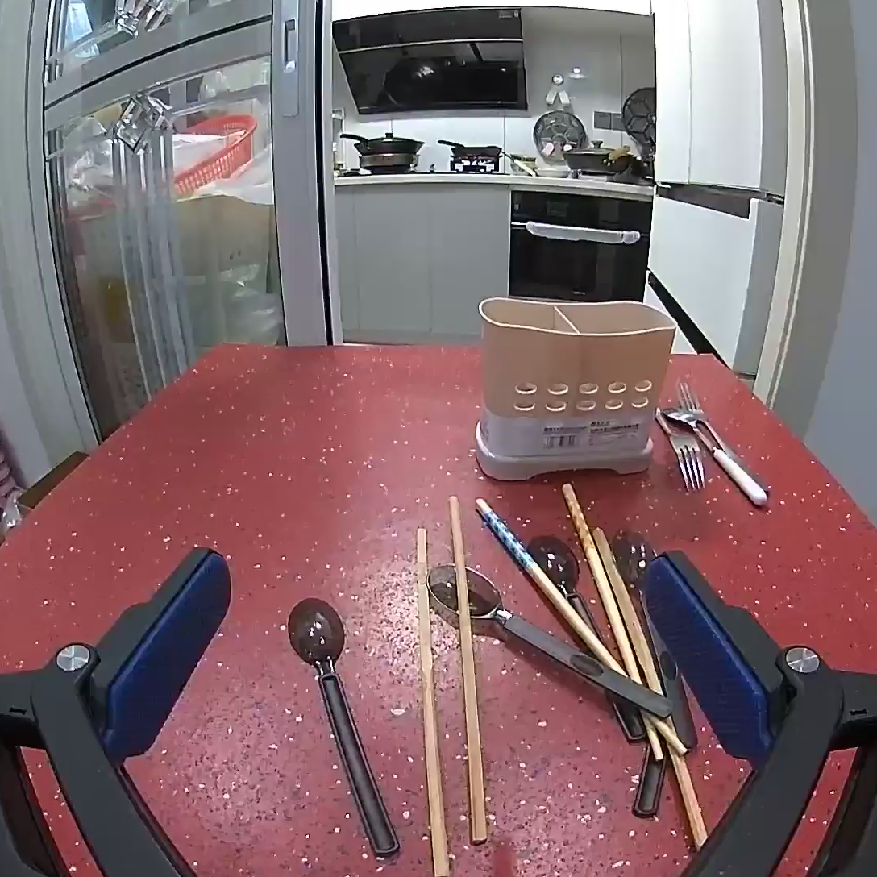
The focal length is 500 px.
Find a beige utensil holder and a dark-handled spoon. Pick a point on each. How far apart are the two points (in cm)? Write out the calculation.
Beige utensil holder: pixel (571, 389), depth ≈ 36.3 cm
Dark-handled spoon: pixel (341, 704), depth ≈ 21.6 cm
Gap in the image plane ≈ 22.1 cm
Depth gap = 36.3 - 21.6 = 14.7 cm
Straight-line distance = sqrt(gap in the image plane^2 + depth gap^2) = sqrt(22.1^2 + 14.7^2) = 26.5 cm
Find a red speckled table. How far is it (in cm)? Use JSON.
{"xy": [284, 438], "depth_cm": 46.5}
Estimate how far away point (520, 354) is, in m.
0.350
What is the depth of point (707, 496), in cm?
36.9
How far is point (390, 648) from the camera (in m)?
0.254
